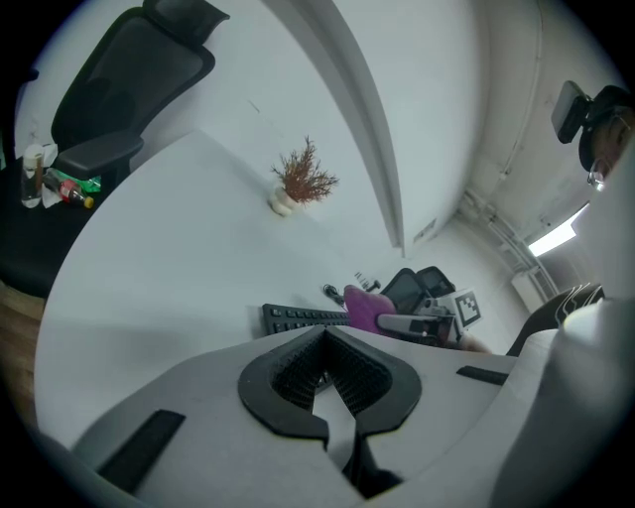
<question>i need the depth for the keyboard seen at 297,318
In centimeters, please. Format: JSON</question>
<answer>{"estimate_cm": 21.3}</answer>
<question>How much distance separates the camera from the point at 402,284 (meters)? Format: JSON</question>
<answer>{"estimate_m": 1.076}</answer>
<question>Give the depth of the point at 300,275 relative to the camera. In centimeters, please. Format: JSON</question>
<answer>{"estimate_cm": 36.6}</answer>
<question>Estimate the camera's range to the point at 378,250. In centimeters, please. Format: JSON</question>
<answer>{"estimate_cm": 225.3}</answer>
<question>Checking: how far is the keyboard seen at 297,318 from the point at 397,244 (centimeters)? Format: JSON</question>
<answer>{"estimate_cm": 264.4}</answer>
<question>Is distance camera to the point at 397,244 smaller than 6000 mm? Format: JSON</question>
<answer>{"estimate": true}</answer>
